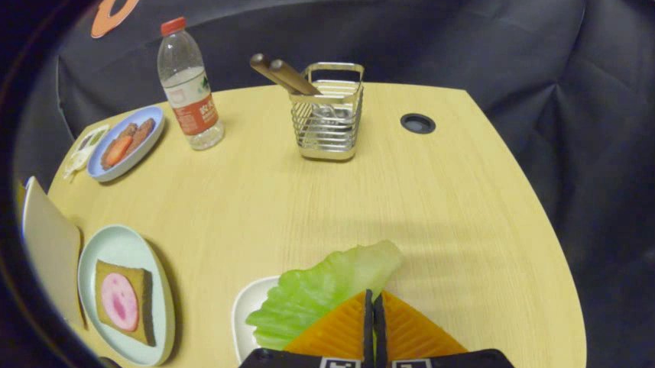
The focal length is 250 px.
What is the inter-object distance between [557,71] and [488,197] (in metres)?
0.571

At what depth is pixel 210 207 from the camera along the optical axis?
26.9 cm

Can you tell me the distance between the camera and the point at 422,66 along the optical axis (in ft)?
1.676

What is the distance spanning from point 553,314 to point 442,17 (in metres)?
0.661

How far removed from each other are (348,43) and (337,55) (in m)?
0.043

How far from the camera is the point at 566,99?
0.368 meters

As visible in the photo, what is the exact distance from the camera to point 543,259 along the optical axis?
176mm

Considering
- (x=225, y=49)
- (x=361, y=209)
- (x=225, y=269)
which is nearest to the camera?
(x=225, y=269)

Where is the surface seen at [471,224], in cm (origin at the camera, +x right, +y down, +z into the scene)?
(14.9, 5.0, 22.4)

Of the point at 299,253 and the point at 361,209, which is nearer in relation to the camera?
the point at 299,253

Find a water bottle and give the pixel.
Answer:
(187, 87)

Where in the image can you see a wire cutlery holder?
(330,114)

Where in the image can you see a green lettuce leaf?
(319, 286)

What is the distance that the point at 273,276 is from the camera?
204mm

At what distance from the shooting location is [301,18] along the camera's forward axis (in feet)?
1.406

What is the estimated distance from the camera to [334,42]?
1.575ft

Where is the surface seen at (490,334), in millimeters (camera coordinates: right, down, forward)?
(130, 153, 137)

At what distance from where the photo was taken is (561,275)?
156mm

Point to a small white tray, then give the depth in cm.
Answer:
(244, 308), 18.0 cm

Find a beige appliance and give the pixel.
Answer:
[49, 243]

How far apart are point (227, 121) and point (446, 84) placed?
1.736ft

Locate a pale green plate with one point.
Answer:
[113,250]

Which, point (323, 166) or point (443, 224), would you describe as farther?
point (323, 166)
